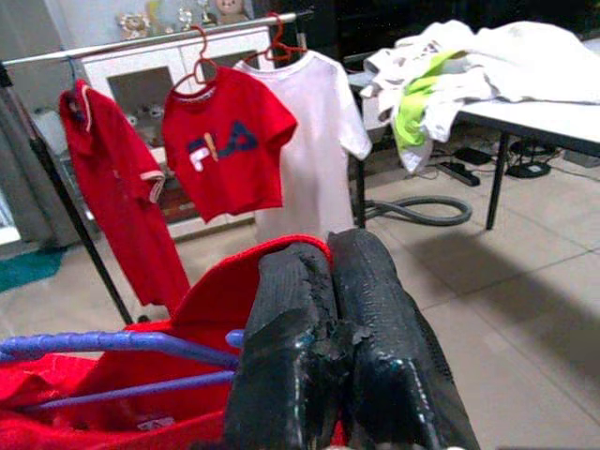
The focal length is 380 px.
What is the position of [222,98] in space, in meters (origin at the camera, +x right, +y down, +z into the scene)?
(-0.186, -0.293, 0.901)

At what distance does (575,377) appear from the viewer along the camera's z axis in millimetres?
846

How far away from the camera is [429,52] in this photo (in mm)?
794

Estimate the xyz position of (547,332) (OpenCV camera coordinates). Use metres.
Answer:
(0.626, 0.282, 0.948)

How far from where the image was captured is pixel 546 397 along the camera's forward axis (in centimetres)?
82.3

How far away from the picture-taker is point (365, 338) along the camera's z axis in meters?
0.062

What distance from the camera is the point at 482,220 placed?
140.0cm

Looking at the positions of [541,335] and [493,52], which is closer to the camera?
[493,52]

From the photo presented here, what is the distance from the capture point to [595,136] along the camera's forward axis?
0.447 m

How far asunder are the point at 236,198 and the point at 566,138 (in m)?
0.700

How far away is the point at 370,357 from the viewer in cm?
6.0

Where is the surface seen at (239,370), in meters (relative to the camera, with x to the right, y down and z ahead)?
(-0.010, 0.025, 0.063)

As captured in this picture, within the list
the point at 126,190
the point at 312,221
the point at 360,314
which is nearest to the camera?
the point at 360,314

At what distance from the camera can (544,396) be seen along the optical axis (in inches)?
32.48

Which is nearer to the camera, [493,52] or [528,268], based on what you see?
[493,52]

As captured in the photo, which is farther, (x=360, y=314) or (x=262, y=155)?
(x=262, y=155)

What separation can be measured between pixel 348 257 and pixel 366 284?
11 millimetres

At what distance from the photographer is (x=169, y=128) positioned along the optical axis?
3.282 ft

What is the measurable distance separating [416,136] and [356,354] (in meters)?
0.681

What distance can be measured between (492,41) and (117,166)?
799mm

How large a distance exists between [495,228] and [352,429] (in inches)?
57.47

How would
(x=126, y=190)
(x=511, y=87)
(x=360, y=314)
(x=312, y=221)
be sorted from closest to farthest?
(x=360, y=314)
(x=511, y=87)
(x=126, y=190)
(x=312, y=221)

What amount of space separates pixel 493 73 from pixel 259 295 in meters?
0.715
